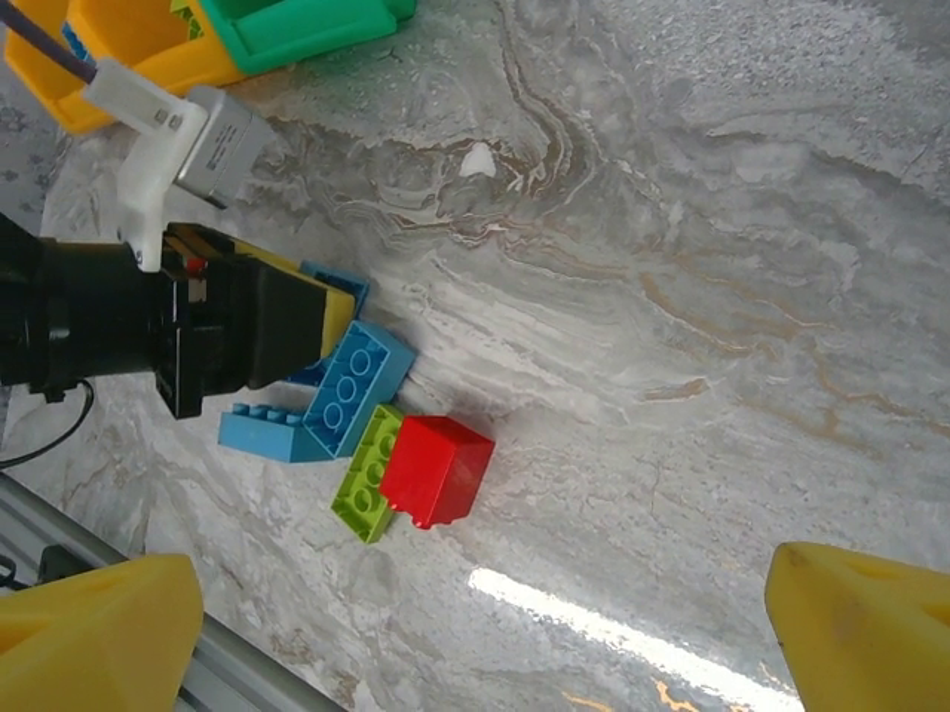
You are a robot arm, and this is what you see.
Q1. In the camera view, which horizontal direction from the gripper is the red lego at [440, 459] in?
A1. left

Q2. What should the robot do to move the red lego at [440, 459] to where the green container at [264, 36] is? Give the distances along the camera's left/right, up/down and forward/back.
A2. left by 0.105 meters, up by 0.226 meters, forward by 0.080 meters

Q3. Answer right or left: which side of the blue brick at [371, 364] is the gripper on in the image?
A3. right

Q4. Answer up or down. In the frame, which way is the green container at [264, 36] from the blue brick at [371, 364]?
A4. up

